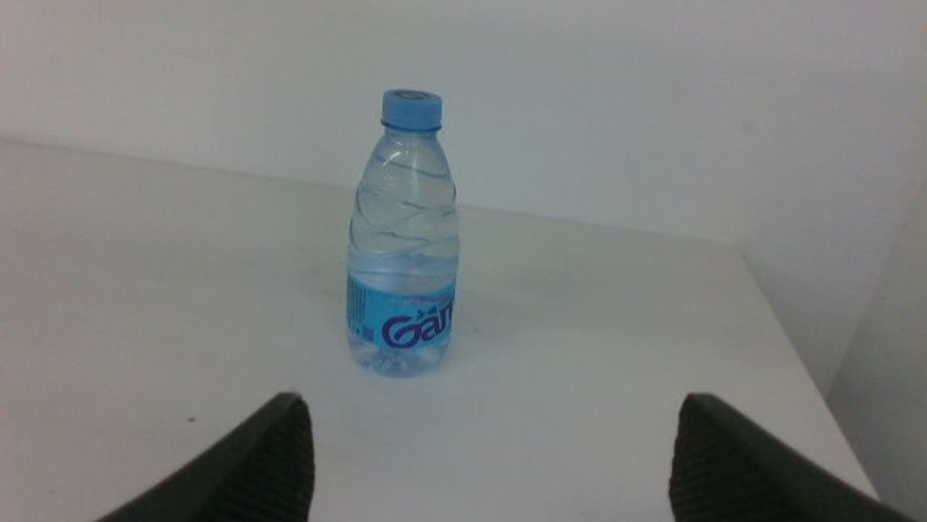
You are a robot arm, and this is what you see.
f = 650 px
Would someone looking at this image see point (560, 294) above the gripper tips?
Yes.
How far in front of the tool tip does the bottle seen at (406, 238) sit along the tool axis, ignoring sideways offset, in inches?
9.7 inches.
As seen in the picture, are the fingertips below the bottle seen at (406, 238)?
Yes.
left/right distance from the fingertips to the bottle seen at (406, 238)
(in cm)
3.9 centimetres left.
